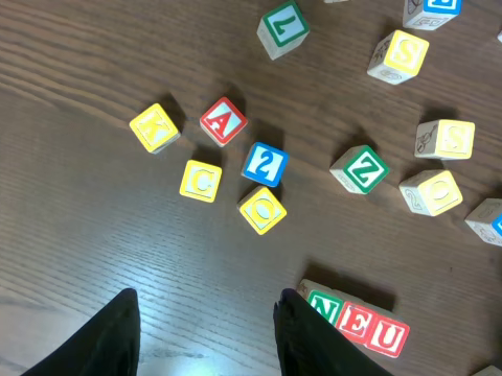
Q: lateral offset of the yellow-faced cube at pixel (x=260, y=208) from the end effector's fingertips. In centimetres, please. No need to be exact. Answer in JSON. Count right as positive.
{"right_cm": 5}
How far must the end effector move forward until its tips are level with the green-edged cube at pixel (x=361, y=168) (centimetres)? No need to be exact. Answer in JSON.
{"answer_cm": 19}
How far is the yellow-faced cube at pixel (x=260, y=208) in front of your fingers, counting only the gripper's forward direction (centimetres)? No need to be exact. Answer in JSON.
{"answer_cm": 17}
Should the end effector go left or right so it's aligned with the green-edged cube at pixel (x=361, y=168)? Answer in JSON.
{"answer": "right"}
